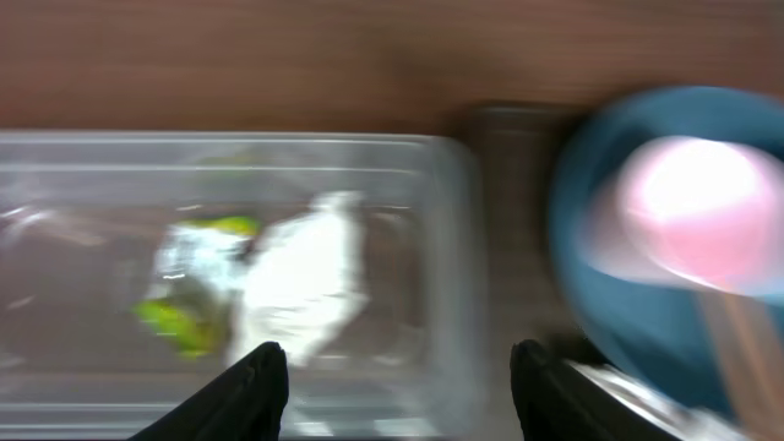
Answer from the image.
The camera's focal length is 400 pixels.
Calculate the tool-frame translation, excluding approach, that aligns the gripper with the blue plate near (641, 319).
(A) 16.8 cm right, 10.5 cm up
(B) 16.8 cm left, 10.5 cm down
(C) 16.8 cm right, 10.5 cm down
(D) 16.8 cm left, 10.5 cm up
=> (C) 16.8 cm right, 10.5 cm down
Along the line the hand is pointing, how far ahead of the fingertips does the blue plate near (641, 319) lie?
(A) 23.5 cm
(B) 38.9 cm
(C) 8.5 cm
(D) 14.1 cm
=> (D) 14.1 cm
